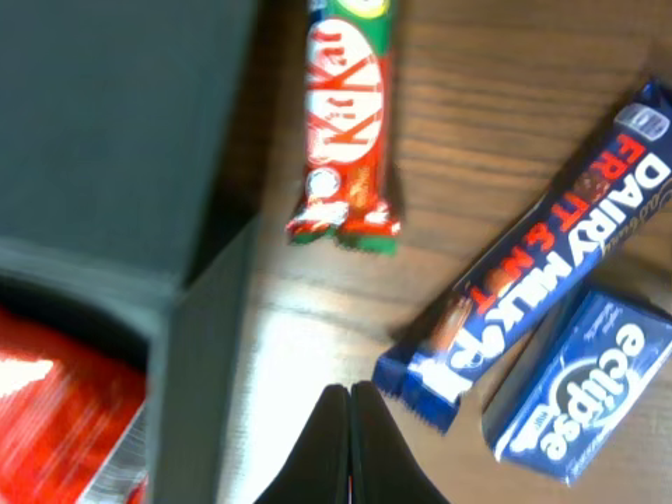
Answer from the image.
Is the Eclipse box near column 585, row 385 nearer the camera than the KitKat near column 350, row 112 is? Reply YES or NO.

NO.

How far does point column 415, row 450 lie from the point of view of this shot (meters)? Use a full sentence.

From the viewpoint of this photo, point column 415, row 450 is 0.208 meters away.

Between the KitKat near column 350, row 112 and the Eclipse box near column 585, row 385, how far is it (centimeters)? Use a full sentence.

The straight-line distance between the Eclipse box near column 585, row 385 and the KitKat near column 350, row 112 is 13.0 centimeters.

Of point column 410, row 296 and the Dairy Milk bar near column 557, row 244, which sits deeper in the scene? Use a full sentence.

Of the pair point column 410, row 296 and the Dairy Milk bar near column 557, row 244, the one farther out is point column 410, row 296.

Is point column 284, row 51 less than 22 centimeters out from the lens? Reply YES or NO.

YES.

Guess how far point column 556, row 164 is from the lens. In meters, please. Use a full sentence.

Point column 556, row 164 sits 0.160 meters from the camera.

